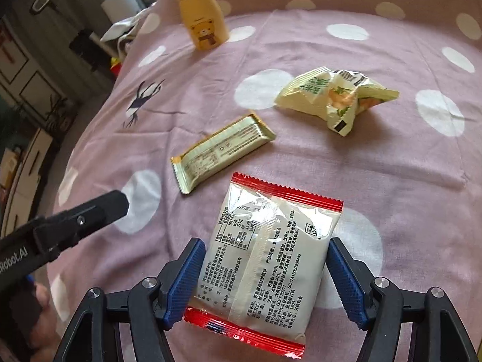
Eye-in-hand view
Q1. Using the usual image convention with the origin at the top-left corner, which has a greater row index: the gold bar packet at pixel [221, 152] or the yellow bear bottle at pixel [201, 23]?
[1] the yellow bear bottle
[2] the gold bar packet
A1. [2]

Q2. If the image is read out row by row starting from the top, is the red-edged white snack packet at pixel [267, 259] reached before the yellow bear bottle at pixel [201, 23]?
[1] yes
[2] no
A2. [2]

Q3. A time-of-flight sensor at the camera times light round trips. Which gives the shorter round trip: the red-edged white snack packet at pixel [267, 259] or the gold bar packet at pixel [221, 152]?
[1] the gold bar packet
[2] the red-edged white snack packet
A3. [2]

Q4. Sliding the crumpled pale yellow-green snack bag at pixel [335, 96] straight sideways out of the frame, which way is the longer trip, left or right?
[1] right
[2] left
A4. [2]

